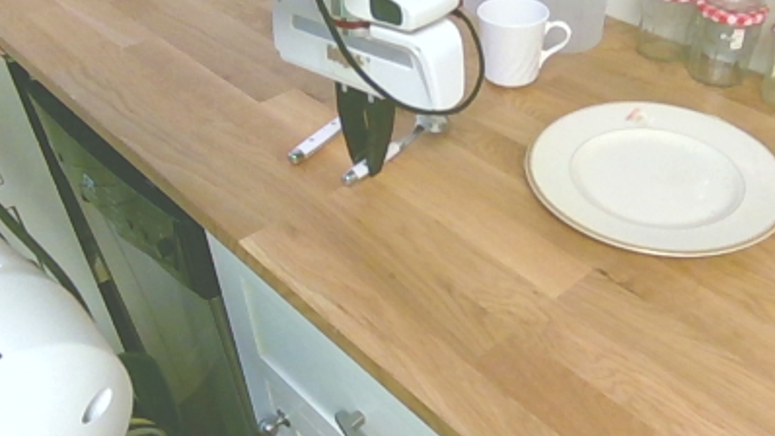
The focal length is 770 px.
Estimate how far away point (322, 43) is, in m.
0.686
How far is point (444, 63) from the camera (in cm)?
62.4
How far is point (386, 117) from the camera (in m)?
0.711
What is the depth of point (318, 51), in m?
0.694
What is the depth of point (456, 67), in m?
0.638
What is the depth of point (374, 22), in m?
0.621
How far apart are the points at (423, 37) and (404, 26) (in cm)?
1.8
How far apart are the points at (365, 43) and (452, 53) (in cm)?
8.2
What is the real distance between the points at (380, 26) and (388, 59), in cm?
3.5
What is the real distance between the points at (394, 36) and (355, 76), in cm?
8.0
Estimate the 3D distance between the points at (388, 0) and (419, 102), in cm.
9.2
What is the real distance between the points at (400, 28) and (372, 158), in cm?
16.7
